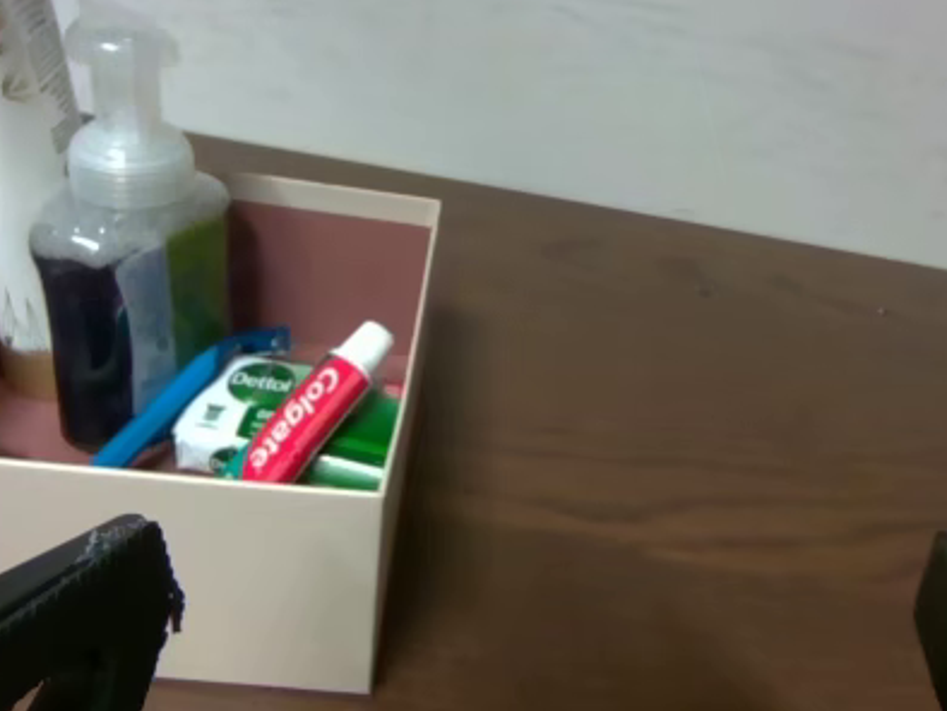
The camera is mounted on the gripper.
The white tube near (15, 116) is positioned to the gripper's left.
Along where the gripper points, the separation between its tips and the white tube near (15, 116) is 20 cm.
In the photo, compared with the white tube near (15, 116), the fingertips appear lower.
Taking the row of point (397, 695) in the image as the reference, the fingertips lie above it.
